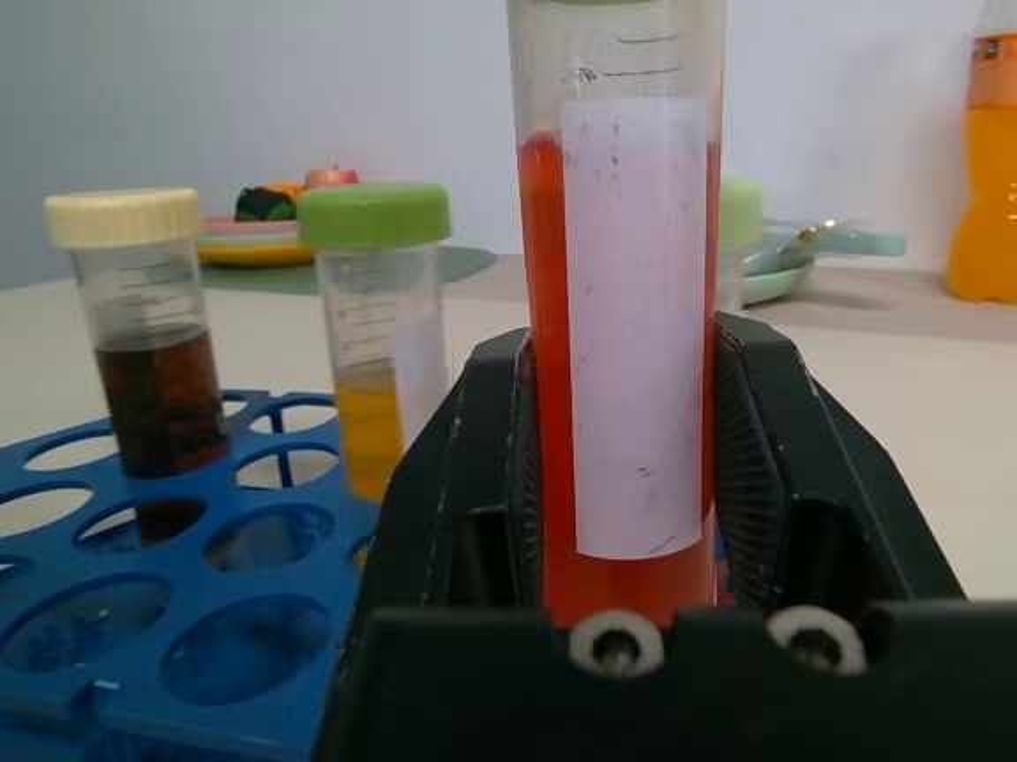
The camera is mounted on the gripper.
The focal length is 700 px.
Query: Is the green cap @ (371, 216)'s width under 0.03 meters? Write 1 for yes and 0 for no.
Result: 1
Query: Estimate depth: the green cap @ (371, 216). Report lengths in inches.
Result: 5.8 inches
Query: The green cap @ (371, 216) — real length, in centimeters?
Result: 3.3 centimeters
